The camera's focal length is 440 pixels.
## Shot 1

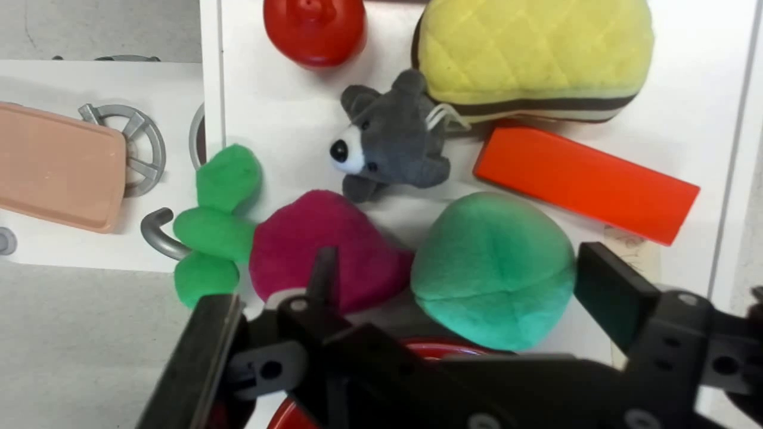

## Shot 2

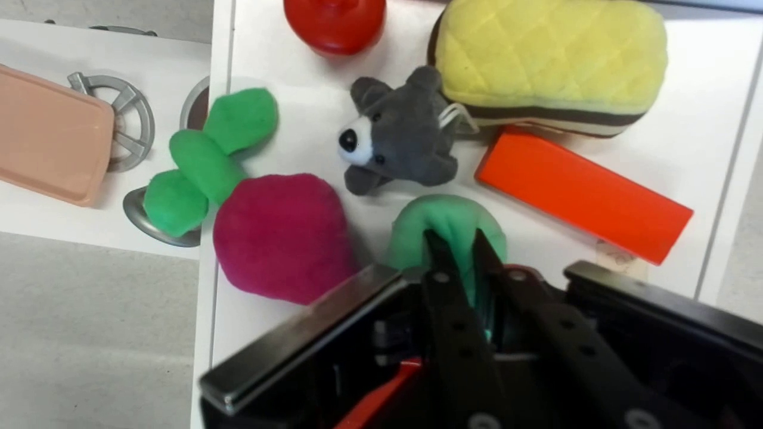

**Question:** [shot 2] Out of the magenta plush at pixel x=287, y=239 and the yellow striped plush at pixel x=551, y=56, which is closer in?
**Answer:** the yellow striped plush

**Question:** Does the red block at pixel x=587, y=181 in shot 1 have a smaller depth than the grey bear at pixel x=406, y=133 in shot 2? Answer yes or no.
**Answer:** no

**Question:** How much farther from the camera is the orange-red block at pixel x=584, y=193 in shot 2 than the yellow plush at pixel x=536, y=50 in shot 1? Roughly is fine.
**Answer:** 4 cm

